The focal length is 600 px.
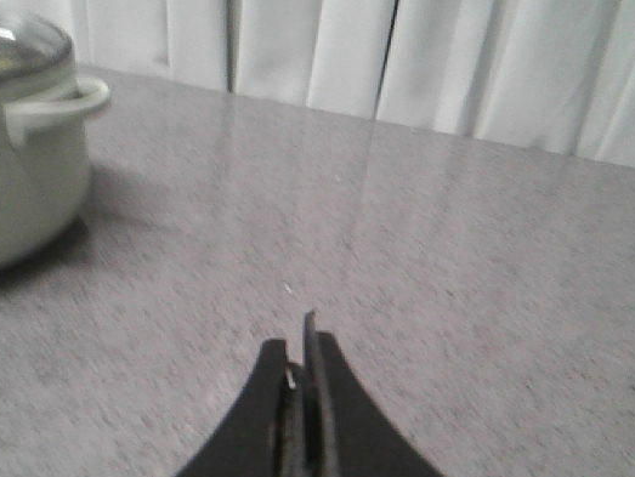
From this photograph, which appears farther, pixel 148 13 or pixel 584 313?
pixel 148 13

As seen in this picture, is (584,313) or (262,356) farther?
(584,313)

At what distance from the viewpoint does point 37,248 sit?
1.282ft

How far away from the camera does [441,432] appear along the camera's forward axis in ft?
1.07

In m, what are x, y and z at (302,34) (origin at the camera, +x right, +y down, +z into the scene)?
(-0.018, -0.254, 0.738)

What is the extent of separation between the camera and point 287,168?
0.59 m

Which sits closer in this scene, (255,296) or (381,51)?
(255,296)

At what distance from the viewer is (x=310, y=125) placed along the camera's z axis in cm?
70.9

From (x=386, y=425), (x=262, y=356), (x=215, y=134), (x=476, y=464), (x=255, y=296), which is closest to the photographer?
(x=386, y=425)

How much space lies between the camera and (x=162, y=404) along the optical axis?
0.32 m

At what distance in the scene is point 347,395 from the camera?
9.1 centimetres

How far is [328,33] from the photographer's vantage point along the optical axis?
0.72m

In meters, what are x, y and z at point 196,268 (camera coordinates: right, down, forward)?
(-0.087, 0.022, 0.424)

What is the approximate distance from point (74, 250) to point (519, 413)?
31.0cm

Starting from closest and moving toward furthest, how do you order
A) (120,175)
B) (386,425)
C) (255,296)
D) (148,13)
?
(386,425) → (255,296) → (120,175) → (148,13)

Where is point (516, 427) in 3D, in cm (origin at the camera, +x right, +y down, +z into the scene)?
(10.8, 10.3, 33.7)

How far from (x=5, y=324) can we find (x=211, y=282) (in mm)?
129

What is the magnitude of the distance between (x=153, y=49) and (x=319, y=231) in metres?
0.44

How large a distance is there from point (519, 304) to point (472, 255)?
0.06 meters

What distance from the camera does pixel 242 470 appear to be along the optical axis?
72 millimetres

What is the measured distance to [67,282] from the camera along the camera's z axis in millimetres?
391

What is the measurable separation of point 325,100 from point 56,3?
39.4cm

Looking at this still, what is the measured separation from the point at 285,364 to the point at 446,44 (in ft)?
2.19
